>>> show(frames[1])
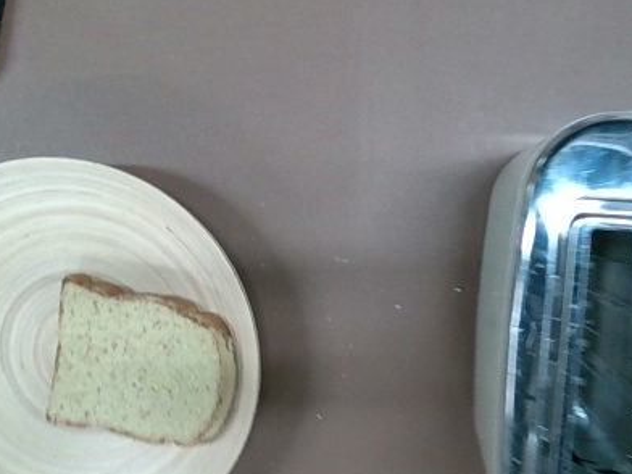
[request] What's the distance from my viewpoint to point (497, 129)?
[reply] 463mm
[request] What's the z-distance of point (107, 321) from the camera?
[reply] 488mm
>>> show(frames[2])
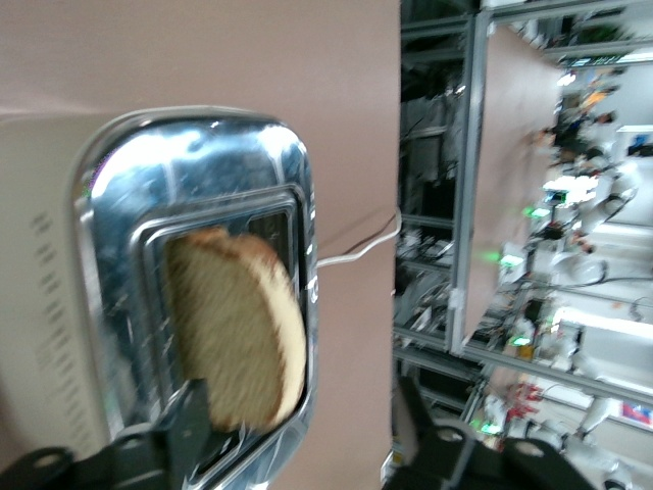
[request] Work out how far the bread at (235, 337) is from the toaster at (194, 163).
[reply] 84mm
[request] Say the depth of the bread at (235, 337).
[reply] 192mm
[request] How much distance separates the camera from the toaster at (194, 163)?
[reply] 180mm
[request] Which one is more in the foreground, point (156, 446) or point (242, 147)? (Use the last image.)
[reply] point (156, 446)
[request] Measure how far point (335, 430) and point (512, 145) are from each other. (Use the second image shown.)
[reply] 1498mm
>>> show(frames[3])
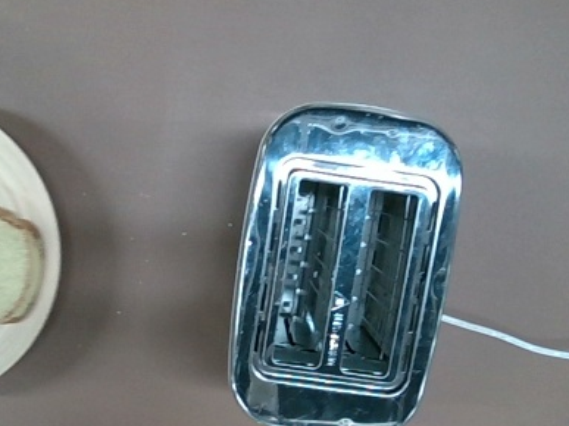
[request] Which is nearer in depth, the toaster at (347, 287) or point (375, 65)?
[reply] the toaster at (347, 287)
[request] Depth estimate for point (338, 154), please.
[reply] 410mm
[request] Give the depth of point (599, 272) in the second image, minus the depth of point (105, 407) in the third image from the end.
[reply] 1214mm
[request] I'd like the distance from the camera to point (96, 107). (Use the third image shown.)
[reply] 578mm
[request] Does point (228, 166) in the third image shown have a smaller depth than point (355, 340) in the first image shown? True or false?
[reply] false
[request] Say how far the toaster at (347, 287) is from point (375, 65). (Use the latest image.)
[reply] 269mm
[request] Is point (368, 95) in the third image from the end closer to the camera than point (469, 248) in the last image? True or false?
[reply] true
